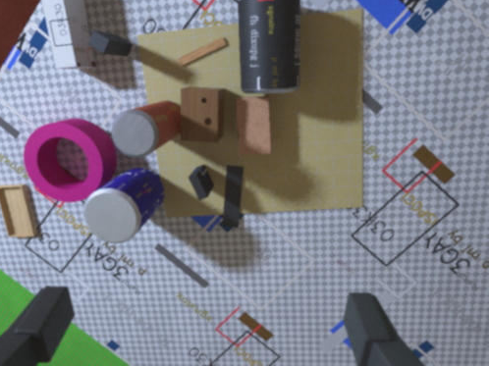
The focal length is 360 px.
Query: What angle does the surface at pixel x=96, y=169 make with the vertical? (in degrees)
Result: 89
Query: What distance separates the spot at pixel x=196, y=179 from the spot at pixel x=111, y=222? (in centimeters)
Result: 12.0
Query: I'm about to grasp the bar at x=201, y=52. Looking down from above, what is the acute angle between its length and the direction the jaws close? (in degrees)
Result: 25
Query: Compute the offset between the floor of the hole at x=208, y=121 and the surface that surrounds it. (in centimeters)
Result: 0.6
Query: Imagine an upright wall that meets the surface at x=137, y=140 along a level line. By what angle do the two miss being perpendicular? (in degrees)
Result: 0
